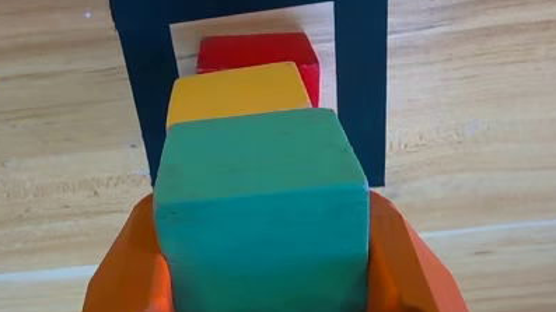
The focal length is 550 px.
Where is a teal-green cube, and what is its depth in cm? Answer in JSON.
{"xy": [261, 195], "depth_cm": 10.4}
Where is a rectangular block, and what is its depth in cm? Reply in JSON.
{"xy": [270, 87], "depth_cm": 15.5}
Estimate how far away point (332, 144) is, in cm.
11.6
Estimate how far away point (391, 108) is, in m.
0.224
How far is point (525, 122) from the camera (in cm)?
22.6
